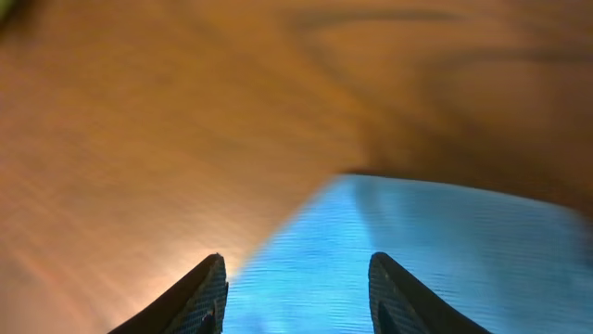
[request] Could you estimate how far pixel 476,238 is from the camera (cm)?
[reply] Approximately 16.8cm
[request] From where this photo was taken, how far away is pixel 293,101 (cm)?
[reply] Approximately 19.9cm
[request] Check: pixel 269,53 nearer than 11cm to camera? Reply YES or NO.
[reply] NO
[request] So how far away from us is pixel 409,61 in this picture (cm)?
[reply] Approximately 18.7cm
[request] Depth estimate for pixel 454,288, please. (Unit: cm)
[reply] Approximately 16.8cm
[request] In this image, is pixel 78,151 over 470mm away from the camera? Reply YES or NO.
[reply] NO
